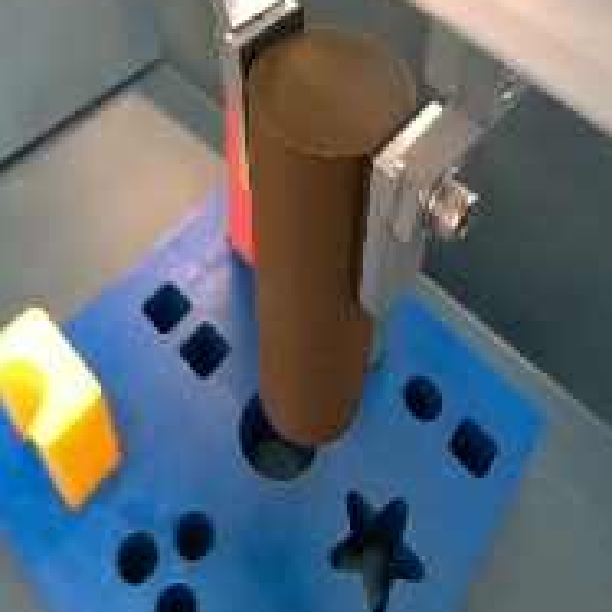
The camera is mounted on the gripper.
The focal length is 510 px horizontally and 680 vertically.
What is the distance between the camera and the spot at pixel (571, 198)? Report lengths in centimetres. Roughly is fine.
32 cm

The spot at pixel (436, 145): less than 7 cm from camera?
no

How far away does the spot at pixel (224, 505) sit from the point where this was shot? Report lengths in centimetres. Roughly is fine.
25 cm

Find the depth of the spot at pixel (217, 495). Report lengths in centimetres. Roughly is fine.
25 cm

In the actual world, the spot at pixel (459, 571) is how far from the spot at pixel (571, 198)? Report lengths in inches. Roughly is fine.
7 in

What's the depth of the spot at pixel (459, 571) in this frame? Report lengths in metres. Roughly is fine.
0.24 m

